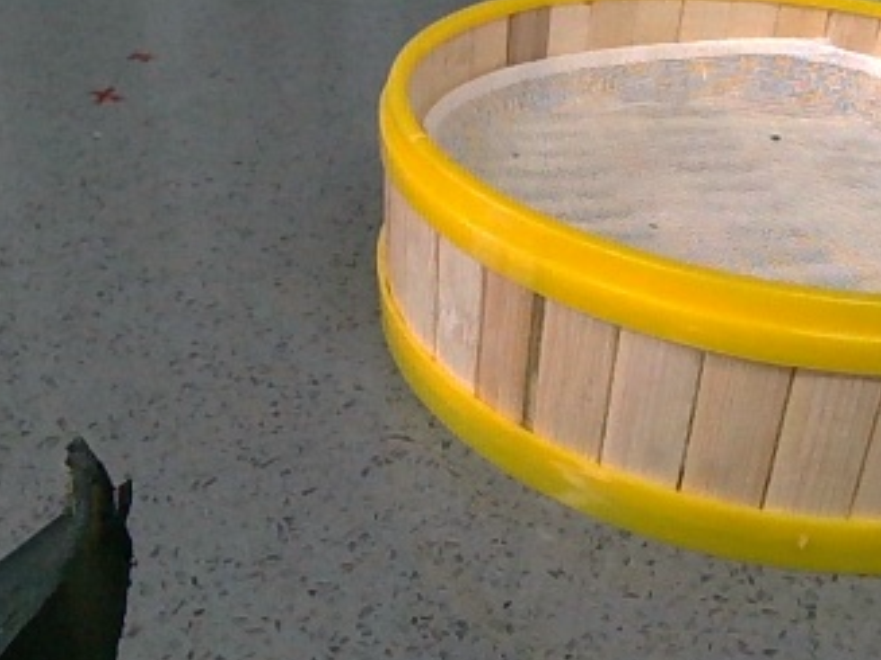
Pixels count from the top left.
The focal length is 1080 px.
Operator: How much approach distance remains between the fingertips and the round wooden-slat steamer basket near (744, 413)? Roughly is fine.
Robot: 10 centimeters
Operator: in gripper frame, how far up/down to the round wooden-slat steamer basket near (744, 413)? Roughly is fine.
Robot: 6 centimeters down
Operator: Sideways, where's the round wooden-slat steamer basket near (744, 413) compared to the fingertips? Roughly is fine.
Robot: 5 centimeters to the right
